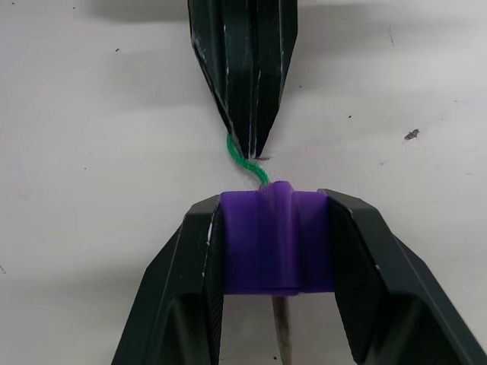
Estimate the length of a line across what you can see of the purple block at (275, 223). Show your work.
Real span ≈ 3.0 cm
Edge pixels: (274, 183), (279, 296)
Apparent span = sqrt((279 - 274)^2 + (296 - 183)^2) = 113 px
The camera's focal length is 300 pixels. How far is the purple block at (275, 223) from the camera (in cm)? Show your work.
Distance = focal length * real span / apparent span = 300 * 3.0 / 113 = 8.0 cm
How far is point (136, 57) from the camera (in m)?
0.119
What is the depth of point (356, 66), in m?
0.123
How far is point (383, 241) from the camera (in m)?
0.065
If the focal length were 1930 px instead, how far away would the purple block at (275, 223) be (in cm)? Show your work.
Distance = focal length * real span / apparent span = 1930 * 3.0 / 113 = 51.2 cm
